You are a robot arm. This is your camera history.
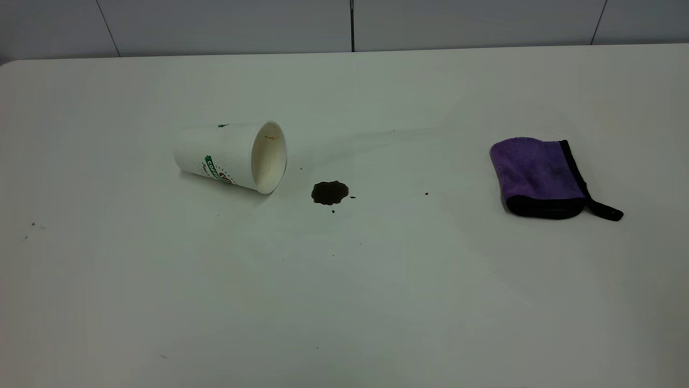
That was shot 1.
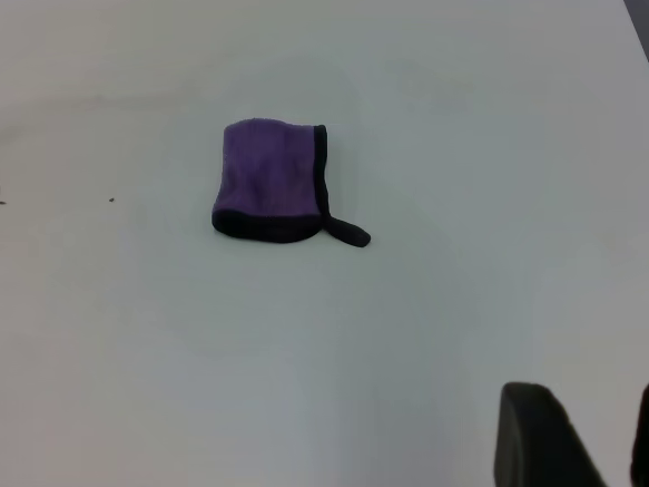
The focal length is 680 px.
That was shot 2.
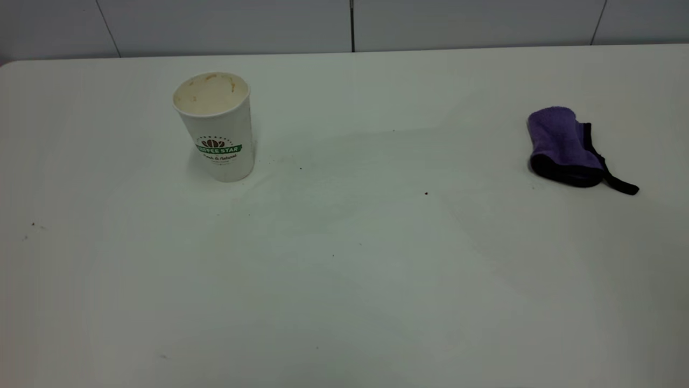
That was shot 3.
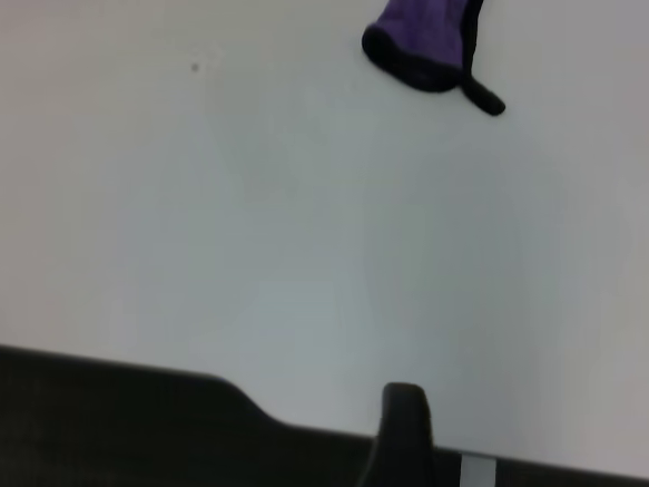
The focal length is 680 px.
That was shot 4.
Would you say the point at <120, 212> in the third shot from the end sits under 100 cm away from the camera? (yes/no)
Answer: yes
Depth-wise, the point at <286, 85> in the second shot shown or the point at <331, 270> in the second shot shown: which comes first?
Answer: the point at <331, 270> in the second shot shown
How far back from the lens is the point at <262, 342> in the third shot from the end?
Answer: about 51.0 cm
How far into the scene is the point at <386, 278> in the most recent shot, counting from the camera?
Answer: about 49.3 cm
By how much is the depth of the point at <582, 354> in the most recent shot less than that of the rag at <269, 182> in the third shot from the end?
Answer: 10.9 cm
